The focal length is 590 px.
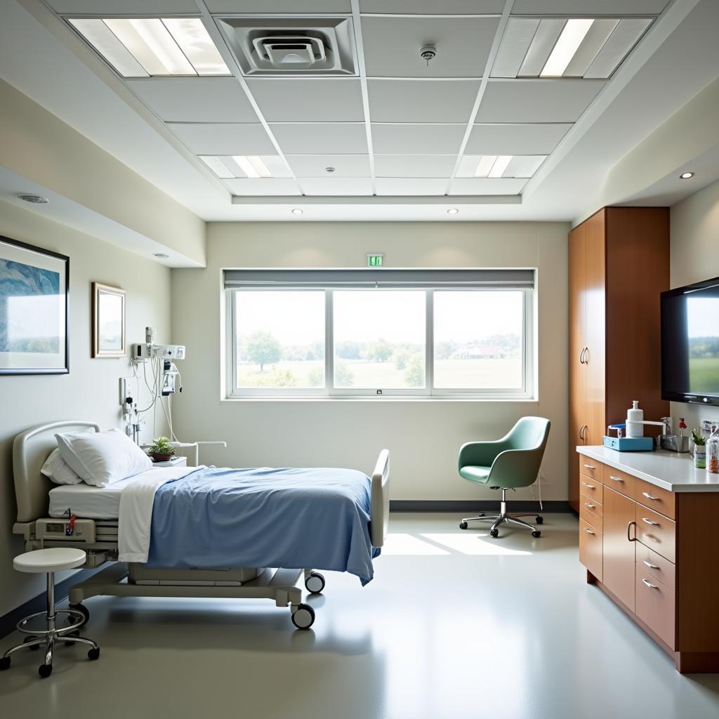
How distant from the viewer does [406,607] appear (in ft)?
11.2

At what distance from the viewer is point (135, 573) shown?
3.29 m

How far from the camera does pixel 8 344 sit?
3174 millimetres

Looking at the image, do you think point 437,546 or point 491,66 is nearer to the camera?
point 491,66

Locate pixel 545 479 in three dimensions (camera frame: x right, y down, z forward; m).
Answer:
(1.75, 1.13, 5.51)

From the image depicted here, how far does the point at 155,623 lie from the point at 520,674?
6.40 ft

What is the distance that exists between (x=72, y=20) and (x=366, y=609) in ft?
10.6

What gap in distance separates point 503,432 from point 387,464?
7.55 ft

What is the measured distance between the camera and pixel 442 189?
15.6 ft

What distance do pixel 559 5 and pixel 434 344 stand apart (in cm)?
375

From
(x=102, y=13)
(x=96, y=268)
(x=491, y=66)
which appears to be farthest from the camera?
(x=96, y=268)

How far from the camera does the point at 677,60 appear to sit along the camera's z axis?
2.60m

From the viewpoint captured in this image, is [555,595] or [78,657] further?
[555,595]

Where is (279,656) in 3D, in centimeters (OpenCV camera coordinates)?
(-39, 145, 286)

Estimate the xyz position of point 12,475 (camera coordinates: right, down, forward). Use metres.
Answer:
(-1.90, 0.64, 3.21)

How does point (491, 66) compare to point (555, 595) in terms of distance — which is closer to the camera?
point (491, 66)

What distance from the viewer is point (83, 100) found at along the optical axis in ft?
9.59

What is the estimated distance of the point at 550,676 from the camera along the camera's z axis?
2643mm

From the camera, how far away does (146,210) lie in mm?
4195

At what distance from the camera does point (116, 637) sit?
3.07m

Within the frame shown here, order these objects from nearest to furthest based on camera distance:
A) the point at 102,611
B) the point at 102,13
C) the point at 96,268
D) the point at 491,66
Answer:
1. the point at 102,13
2. the point at 491,66
3. the point at 102,611
4. the point at 96,268

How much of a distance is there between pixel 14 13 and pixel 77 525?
7.95 feet

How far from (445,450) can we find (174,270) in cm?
313
